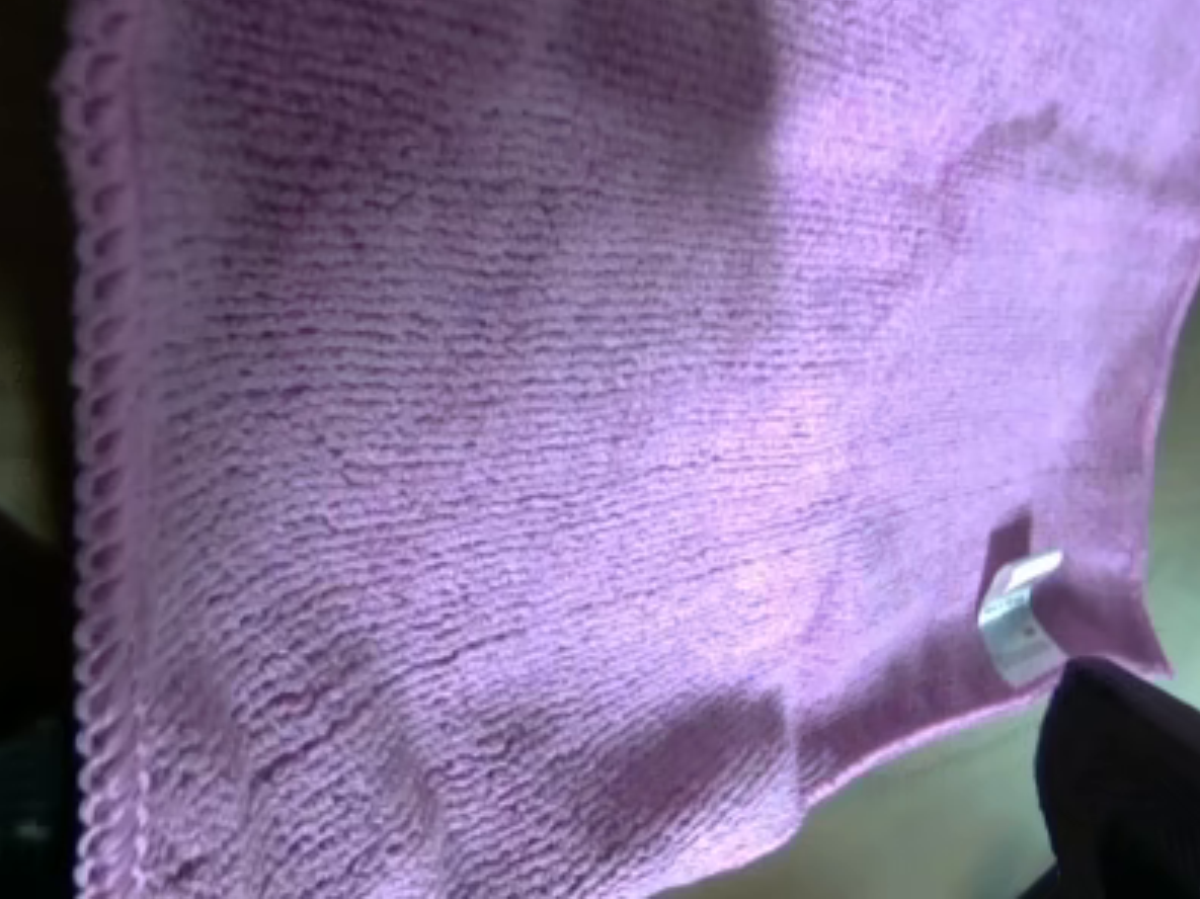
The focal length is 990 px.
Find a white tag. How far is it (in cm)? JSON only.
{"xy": [1028, 654], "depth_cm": 26.1}
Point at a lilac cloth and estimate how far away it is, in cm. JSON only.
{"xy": [663, 141], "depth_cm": 12.5}
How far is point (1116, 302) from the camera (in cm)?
25.0
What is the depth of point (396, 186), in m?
0.101
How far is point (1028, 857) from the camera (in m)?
0.466
